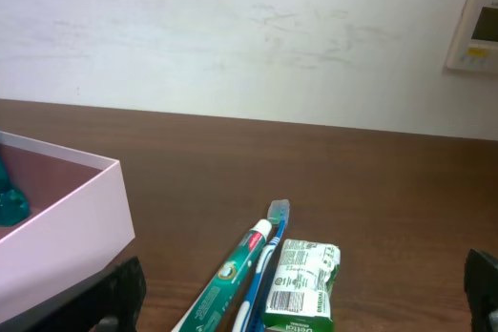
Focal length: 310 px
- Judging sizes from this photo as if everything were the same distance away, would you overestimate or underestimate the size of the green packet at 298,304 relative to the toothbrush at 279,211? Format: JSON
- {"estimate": "overestimate"}
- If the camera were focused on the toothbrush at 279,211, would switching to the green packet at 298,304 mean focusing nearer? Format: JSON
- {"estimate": "yes"}
